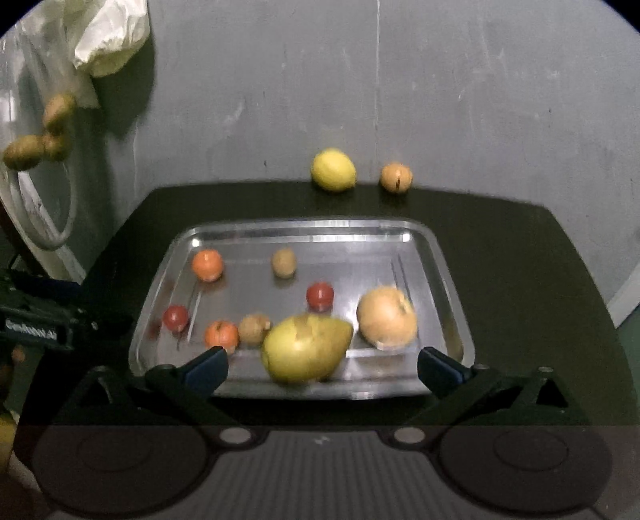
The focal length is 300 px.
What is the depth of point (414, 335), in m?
0.226
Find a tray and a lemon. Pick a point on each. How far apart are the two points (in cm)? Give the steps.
Tray: at (361, 255), depth ≈ 30.9 cm
Lemon: at (332, 169), depth ≈ 35.9 cm
Offset in the image plane ≈ 11.9 cm
Depth offset = 35.9 − 30.9 = 5.0 cm
Straight-line distance = √(offset in the image plane² + depth offset²) = √(11.9² + 5.0²) = 12.9 cm
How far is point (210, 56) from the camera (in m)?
0.278
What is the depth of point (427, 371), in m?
0.113
